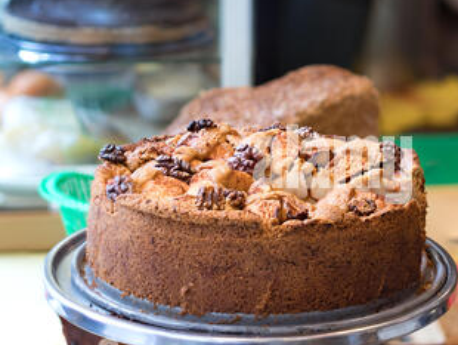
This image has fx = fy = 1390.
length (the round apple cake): 23.9 cm
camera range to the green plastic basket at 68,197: 118.9 cm
